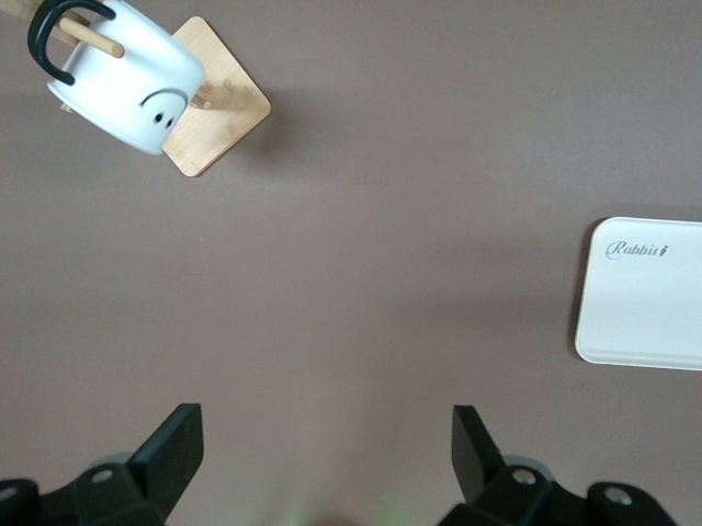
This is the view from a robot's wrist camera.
> Does point (442, 65) fall at a range of less than 1000 mm from the camera? Reply YES or NO.
YES.
> What's the range from the camera to point (123, 134)? Give it in mm.
Approximately 325 mm.
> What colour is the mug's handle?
The mug's handle is black.
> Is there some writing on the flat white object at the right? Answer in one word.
Yes
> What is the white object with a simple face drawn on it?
It is a mug hanging on a wooden stand.
> What's the z-distance of the cup at (127, 76) from the camera? Give it in mm.
Approximately 304 mm.
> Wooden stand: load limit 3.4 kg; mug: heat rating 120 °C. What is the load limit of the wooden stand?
3.4 kg
